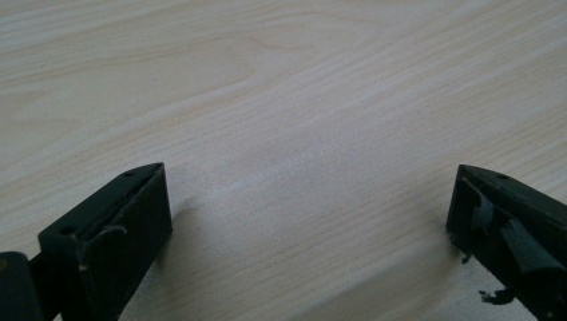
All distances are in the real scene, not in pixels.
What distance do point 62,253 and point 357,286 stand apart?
0.256 feet

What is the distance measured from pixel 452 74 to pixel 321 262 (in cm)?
10.2

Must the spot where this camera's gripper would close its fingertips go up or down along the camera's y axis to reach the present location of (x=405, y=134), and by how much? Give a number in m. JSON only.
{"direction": "up", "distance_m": 0.018}

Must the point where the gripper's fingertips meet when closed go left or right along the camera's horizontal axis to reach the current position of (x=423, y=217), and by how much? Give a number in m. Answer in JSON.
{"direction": "right", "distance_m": 0.039}

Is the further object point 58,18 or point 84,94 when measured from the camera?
point 58,18

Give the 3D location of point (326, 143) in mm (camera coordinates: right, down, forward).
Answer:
(17, -7, 114)

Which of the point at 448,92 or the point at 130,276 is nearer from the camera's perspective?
the point at 130,276

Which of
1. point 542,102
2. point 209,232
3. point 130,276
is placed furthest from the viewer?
point 542,102

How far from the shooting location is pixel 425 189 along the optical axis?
0.344 ft

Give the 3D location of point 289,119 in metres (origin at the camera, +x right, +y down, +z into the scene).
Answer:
(0.002, -0.017, 0.119)

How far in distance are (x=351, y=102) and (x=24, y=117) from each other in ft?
0.45

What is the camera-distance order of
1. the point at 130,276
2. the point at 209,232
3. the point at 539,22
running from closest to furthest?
the point at 130,276, the point at 209,232, the point at 539,22

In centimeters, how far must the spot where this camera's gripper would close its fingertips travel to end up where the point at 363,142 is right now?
2.6

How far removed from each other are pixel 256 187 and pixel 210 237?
23 mm

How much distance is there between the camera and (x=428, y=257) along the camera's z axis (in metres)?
0.09

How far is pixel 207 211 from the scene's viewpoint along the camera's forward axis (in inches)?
4.02

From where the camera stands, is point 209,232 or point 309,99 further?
point 309,99

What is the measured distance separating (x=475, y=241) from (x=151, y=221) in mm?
87

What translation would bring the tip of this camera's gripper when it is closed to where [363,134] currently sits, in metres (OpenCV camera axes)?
(0.022, -0.018, 0.002)

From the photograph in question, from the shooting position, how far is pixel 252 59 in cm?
13.3

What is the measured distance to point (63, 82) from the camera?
0.417 ft

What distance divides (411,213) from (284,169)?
0.05m

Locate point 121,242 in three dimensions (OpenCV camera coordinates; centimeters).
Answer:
(-3.7, 1.9, 6.5)

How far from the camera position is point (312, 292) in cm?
9.0

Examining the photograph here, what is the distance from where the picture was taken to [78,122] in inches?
4.66

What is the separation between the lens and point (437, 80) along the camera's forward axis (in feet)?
0.42

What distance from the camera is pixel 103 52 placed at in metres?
0.14
